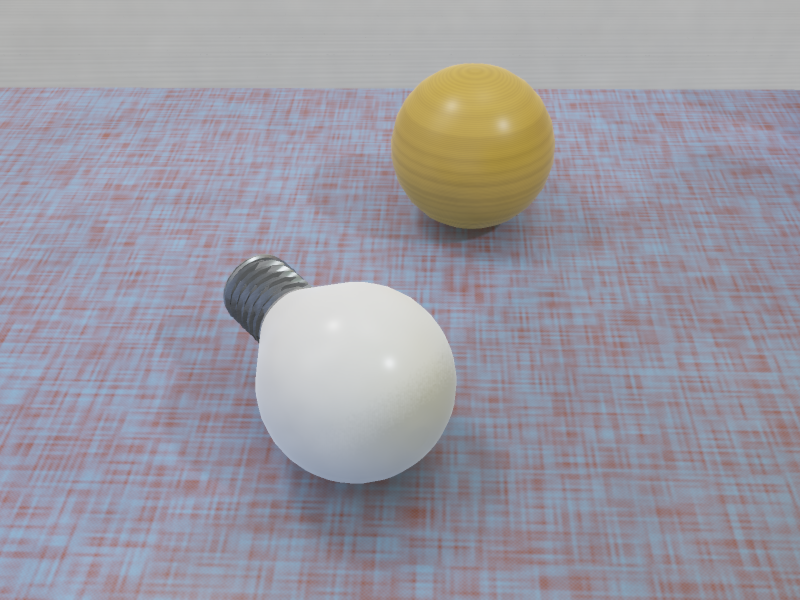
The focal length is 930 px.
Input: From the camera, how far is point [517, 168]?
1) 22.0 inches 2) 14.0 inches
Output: 2) 14.0 inches
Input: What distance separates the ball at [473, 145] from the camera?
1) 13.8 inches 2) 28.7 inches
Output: 1) 13.8 inches
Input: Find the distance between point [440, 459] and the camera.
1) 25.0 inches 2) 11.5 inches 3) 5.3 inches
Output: 2) 11.5 inches
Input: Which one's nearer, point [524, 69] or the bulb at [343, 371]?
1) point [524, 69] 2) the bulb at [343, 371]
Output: 2) the bulb at [343, 371]
